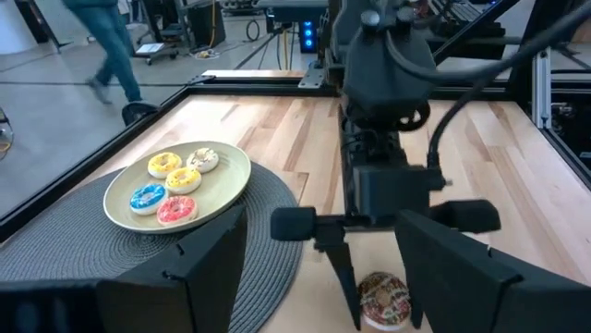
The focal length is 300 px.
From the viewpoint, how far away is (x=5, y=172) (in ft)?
6.36

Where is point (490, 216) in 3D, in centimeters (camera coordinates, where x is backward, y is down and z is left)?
(-23.4, 3.7, -15.2)

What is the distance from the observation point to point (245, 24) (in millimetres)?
4319

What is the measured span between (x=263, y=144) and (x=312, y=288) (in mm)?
294

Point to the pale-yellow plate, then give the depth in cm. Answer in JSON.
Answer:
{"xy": [226, 185], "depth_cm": 43.1}

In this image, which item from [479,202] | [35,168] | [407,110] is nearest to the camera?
[407,110]

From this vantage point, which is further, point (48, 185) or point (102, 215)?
point (48, 185)

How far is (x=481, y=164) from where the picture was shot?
0.44 m

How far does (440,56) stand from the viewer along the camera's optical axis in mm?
603

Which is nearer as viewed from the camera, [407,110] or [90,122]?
[407,110]

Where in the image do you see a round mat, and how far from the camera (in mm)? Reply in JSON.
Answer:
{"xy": [55, 250], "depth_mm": 358}

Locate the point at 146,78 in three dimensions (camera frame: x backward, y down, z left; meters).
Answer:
(-3.279, -1.011, 1.675)

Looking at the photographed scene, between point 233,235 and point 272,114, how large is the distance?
561mm

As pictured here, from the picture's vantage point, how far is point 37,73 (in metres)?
3.70

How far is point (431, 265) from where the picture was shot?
85mm

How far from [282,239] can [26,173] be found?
7.903 ft

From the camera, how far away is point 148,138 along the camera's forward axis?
1.915 feet

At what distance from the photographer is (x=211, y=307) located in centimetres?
7.1
